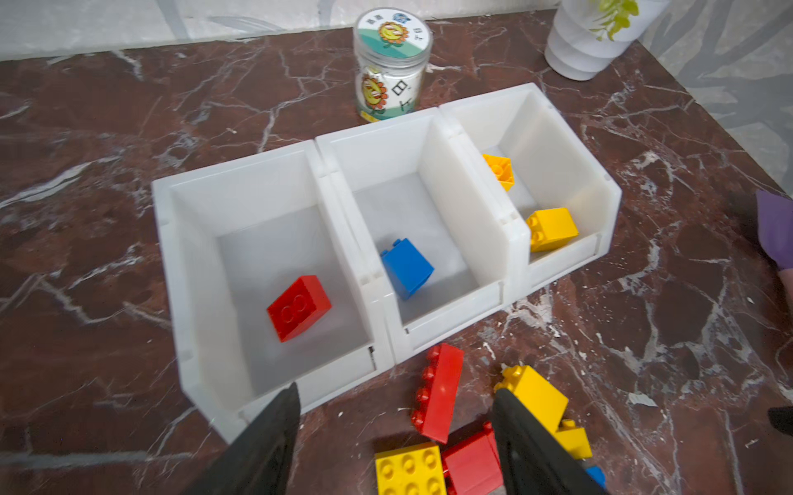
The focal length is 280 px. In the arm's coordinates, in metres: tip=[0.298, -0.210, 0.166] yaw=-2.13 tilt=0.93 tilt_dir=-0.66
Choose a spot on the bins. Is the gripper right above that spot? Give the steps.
Bins: at (232, 166)
Where the gripper would land: (368, 399)
Offset right in the picture ≈ -0.113 m
Offset up in the picture ≈ 0.152 m
Picture right, in the arm's axes = (cos(yaw), sin(yaw)) = (cos(-2.13), sin(-2.13)) = (-0.531, -0.848)
Picture up, in the arm's axes = (-sin(yaw), cos(yaw)) = (0.848, -0.531)
Move = offset right · picture right + offset up · picture up = -0.113 · (-0.531, -0.848) + 0.152 · (0.848, -0.531) = (0.189, 0.015) m
Goal = tip + move = (0.298, -0.210) + (0.189, 0.015) = (0.487, -0.195) m
Distance to move = √(0.189² + 0.015²) = 0.190 m
Lined up (within 0.02 m)? 0.190 ≥ 0.02, so no
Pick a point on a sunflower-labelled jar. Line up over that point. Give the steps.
Sunflower-labelled jar: at (391, 64)
Where the gripper would land: (368, 399)
Offset right in the picture ≈ 0.010 m
Offset up in the picture ≈ 0.284 m
Picture right, in the arm's axes = (cos(yaw), sin(yaw)) = (cos(-2.13), sin(-2.13)) = (-0.531, -0.848)
Picture up, in the arm's axes = (-sin(yaw), cos(yaw)) = (0.848, -0.531)
Move = offset right · picture right + offset up · picture up = 0.010 · (-0.531, -0.848) + 0.284 · (0.848, -0.531) = (0.236, -0.159) m
Goal = tip + move = (0.298, -0.210) + (0.236, -0.159) = (0.534, -0.369) m
Distance to move = √(0.236² + (-0.159)²) = 0.285 m
Lined up already (within 0.02 m)? 0.285 ≥ 0.02, so no
